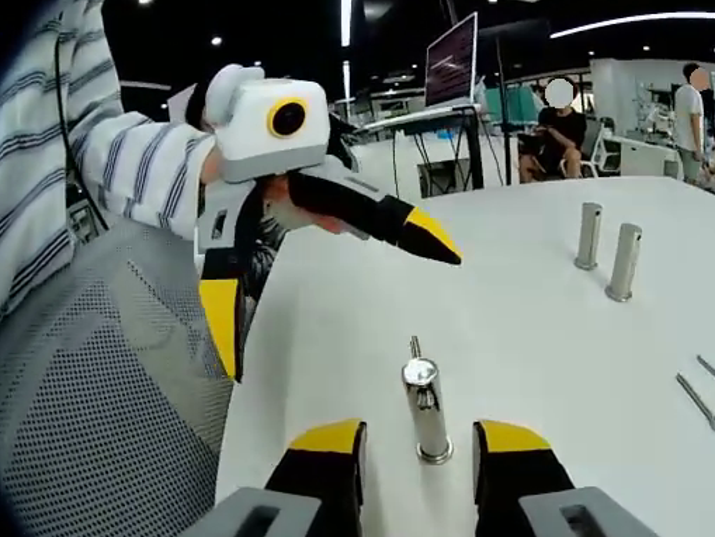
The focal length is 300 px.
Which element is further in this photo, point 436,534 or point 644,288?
point 644,288

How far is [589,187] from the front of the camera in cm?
47.9

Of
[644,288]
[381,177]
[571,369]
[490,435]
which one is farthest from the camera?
[381,177]

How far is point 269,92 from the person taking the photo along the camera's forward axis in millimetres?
151

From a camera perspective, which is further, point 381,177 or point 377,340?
point 381,177

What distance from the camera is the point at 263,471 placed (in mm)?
134

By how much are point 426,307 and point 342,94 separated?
5268 millimetres

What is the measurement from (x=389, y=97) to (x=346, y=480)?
18.138 ft

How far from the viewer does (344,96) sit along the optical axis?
4517 mm

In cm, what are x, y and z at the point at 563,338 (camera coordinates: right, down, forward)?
(14.2, 4.7, 16.5)

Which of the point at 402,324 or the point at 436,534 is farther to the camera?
the point at 402,324

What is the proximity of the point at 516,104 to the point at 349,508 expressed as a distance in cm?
196.2

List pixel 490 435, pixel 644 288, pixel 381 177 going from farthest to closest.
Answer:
pixel 381 177, pixel 644 288, pixel 490 435

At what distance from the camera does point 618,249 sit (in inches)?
6.66

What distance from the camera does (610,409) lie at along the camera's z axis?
4.12 inches

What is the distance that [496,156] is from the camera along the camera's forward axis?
1849mm

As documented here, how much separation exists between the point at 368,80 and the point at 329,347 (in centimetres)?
541.1

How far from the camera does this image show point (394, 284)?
28.8cm

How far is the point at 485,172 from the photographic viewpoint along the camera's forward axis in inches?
75.83

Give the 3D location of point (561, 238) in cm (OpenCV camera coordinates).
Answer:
(24.5, -4.2, 29.9)

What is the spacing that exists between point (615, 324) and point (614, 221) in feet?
0.874

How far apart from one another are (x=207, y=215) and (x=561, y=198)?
53.7 centimetres

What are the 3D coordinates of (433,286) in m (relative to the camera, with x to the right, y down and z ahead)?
(0.070, 0.016, 0.269)
